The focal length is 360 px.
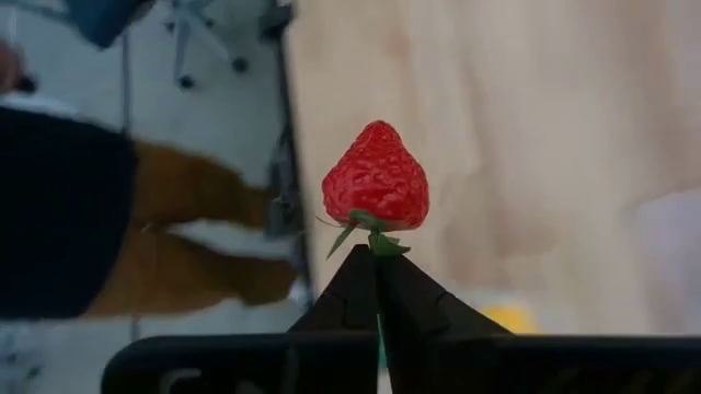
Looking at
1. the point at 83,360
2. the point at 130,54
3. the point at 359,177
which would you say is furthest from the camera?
the point at 130,54

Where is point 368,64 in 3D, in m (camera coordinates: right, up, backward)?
(0.022, 0.146, -0.383)

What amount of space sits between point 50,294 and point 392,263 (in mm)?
694

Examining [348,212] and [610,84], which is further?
[610,84]

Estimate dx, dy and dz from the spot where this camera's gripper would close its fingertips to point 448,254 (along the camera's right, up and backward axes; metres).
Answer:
(0.082, -0.032, -0.221)

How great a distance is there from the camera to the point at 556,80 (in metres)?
0.29

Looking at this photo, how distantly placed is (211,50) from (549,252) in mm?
1798

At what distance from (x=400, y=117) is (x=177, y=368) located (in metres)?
0.35

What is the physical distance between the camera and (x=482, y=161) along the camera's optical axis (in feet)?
1.05

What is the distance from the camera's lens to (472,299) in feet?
1.04

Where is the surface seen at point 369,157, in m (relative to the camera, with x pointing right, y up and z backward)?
(0.006, 0.013, -0.106)

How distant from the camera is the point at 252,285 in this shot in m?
0.93

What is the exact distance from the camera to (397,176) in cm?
10.4

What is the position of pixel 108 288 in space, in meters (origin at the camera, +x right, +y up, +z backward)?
(-0.430, -0.159, -0.634)

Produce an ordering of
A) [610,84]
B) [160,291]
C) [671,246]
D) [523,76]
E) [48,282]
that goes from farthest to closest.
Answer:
[160,291], [48,282], [523,76], [610,84], [671,246]

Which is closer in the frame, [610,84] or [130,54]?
[610,84]

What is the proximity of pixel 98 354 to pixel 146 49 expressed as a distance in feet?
5.42

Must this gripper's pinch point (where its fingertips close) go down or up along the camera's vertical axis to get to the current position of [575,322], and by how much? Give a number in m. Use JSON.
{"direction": "down", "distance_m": 0.078}

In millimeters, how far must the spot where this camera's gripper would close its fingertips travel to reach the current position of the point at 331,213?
21

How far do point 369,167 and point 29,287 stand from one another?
672 millimetres

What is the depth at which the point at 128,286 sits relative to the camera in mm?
663

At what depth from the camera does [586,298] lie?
0.904ft

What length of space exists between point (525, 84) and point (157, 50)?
2.14m

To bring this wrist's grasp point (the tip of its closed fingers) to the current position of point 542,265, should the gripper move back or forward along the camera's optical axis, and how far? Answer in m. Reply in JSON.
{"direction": "forward", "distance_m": 0.183}

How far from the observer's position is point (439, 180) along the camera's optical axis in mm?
338

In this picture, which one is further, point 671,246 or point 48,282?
point 48,282

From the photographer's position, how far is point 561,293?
28.4 cm
